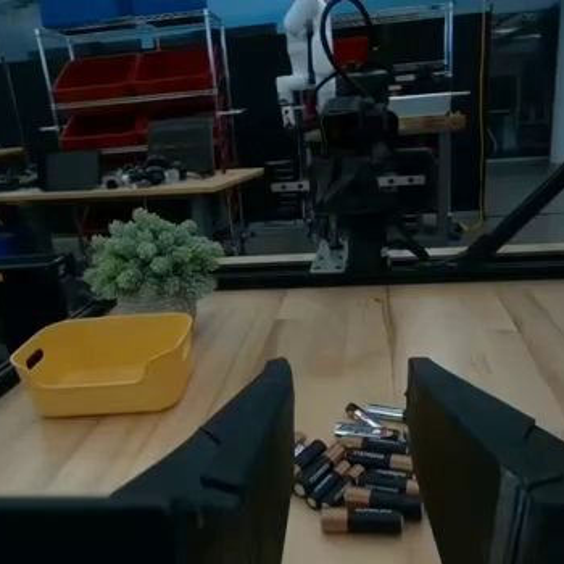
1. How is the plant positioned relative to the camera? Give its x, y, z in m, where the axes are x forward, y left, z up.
[0.565, 0.153, 0.034]
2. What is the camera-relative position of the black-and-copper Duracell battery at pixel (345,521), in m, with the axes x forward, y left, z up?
[0.314, -0.032, -0.137]
